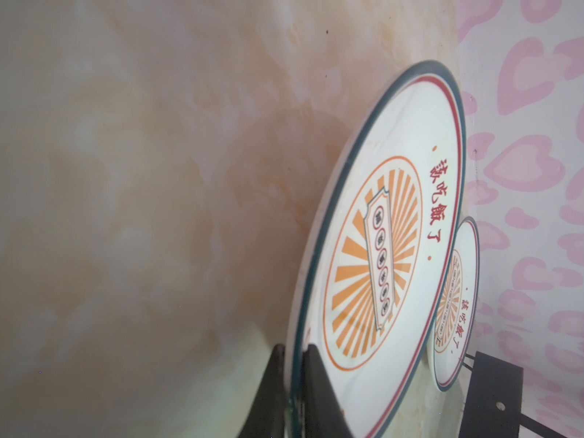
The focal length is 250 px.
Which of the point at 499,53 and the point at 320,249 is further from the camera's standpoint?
the point at 499,53

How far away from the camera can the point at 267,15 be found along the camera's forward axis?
0.322 ft

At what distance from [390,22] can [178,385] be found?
0.22m

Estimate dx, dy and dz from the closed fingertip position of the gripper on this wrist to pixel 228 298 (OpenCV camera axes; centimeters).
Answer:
(-2.4, -2.2, 0.2)

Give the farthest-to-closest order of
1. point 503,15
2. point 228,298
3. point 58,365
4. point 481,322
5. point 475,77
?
point 481,322 > point 475,77 > point 503,15 > point 228,298 > point 58,365

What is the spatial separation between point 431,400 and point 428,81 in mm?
337

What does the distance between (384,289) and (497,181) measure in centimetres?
30.5

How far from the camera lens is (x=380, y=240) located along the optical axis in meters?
0.15

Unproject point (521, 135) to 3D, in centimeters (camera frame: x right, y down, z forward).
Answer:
(28.1, -9.6, 29.9)

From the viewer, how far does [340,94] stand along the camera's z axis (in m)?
0.13

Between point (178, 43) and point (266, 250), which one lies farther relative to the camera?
point (266, 250)

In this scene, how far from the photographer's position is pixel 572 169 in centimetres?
28.8

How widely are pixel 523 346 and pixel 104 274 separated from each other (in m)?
0.66

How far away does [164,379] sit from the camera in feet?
0.27

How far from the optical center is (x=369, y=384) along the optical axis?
0.510 feet

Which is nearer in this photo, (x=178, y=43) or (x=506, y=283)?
(x=178, y=43)

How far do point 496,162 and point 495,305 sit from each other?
10.61 inches

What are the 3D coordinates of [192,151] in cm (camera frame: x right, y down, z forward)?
(-3.3, -2.1, 8.3)

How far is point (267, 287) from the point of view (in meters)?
0.11

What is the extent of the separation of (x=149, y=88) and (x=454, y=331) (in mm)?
388

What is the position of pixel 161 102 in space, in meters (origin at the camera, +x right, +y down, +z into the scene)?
(-0.040, -0.033, 0.075)

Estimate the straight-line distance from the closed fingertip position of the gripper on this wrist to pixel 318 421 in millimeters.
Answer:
36

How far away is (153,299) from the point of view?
0.257 feet

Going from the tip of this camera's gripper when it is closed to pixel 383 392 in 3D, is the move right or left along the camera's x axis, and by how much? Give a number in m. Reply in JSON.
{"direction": "right", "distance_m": 0.063}

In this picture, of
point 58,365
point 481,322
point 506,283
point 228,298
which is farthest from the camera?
point 481,322

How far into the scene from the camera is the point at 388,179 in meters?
0.14

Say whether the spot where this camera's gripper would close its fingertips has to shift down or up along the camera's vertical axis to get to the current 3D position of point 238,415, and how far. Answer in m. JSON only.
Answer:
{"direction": "down", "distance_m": 0.027}
